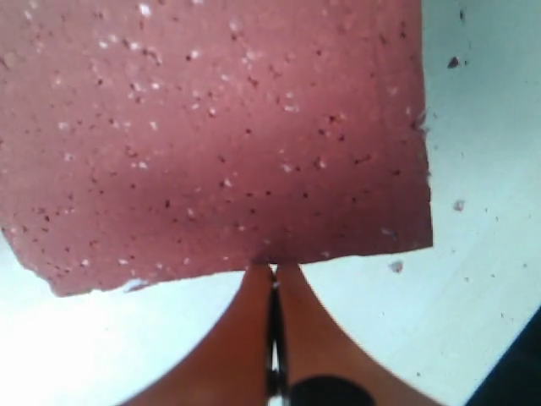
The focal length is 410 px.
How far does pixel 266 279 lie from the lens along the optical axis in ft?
0.336

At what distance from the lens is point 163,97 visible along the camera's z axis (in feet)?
0.336

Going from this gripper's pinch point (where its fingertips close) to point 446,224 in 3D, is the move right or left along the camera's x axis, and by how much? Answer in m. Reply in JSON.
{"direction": "right", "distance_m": 0.078}

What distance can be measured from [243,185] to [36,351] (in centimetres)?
13.4

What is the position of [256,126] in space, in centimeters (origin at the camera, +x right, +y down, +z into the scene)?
(-0.3, -1.4, 10.4)

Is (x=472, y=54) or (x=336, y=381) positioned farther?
(x=472, y=54)

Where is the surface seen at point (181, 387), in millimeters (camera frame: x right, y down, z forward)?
(-13, 30, 62)

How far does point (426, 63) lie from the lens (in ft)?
0.585

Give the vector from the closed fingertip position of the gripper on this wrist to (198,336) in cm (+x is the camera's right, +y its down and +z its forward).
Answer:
(-3.2, 3.4, 6.2)

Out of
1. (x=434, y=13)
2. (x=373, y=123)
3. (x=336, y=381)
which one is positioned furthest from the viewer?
(x=434, y=13)

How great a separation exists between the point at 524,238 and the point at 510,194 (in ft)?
0.070

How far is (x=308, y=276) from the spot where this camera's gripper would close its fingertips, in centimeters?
6.7

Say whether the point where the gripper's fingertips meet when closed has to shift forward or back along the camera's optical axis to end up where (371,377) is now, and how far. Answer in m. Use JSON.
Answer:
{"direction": "back", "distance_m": 0.055}

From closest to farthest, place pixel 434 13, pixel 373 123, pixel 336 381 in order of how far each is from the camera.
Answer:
pixel 336 381 → pixel 373 123 → pixel 434 13

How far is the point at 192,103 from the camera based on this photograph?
0.103 meters

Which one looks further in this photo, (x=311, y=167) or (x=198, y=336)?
(x=198, y=336)

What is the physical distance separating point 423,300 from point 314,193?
11.1cm

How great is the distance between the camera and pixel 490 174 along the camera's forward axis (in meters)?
0.187

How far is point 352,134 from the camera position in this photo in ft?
0.341

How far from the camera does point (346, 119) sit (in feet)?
0.337

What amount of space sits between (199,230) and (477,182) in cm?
13.3

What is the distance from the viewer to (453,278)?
0.622 feet

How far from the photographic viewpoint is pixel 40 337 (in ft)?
0.581

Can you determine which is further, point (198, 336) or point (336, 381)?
point (198, 336)

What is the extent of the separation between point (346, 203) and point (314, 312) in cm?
3.3

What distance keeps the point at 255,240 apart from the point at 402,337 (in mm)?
113

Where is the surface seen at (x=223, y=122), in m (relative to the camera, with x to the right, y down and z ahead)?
(-0.011, -0.015, 0.104)
